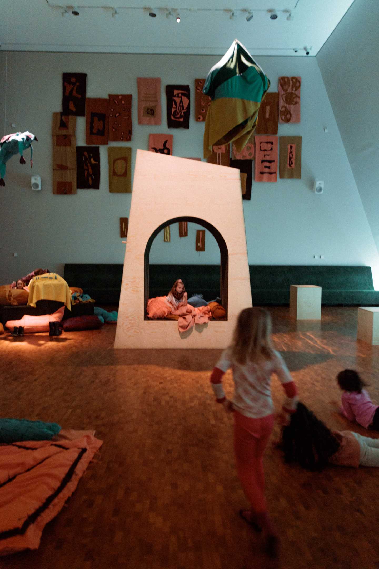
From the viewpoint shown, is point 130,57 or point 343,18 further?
point 130,57

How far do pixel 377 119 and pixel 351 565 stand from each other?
7.37 meters

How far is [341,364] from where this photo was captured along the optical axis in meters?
5.02

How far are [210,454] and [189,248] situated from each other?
7.58 meters

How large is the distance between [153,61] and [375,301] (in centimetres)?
751

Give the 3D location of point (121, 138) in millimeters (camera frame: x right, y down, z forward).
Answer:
(-1572, -3366, 9773)

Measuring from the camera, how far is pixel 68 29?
29.0 ft

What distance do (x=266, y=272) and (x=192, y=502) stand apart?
801 centimetres

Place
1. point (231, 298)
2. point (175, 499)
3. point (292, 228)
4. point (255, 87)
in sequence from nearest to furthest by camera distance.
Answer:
point (175, 499) → point (255, 87) → point (231, 298) → point (292, 228)

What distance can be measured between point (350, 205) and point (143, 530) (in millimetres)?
9632

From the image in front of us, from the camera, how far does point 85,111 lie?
977cm

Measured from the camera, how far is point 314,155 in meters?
10.1

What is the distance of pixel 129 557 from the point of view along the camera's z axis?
6.24 feet

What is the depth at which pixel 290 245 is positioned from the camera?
10242 millimetres

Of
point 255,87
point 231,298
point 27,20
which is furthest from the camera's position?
point 27,20

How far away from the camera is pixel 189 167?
5.55m

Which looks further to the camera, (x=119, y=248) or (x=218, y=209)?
(x=119, y=248)

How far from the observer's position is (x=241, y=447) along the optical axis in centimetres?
201

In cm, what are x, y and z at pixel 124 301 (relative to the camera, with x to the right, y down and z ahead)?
(-83, 22, 546)

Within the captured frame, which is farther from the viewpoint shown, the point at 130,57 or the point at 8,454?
the point at 130,57

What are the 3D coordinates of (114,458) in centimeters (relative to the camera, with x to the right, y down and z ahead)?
(-50, 114, 278)

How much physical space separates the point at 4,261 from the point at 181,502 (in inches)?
357

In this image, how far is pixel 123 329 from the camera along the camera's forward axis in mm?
5547
